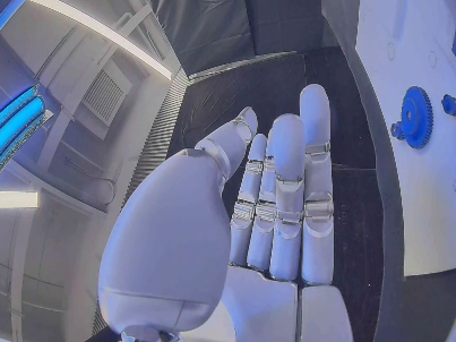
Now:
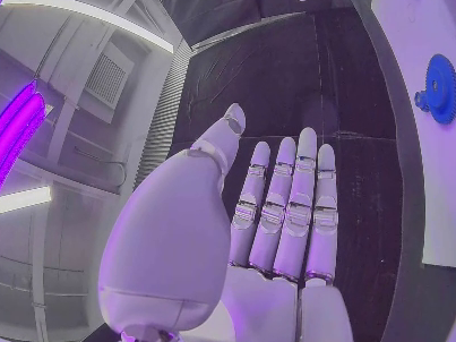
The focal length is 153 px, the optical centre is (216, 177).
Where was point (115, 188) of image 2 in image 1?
[103, 206]
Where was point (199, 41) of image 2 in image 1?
[196, 71]
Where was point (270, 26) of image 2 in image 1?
[264, 63]
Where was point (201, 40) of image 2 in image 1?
[199, 71]
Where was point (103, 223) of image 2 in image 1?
[88, 240]
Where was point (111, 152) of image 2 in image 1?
[102, 168]
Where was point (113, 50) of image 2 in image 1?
[113, 68]
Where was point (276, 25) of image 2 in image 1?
[269, 62]
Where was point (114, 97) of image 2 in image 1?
[110, 115]
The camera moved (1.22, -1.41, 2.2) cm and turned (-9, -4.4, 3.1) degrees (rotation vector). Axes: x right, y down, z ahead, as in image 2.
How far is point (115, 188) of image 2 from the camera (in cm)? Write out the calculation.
In image 1: (103, 206)
Lens distortion: too large to triangulate
Depth ≈ 155.2 cm
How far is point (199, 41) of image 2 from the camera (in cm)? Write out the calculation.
In image 1: (196, 71)
Lens distortion: too large to triangulate
Depth ≈ 130.8 cm
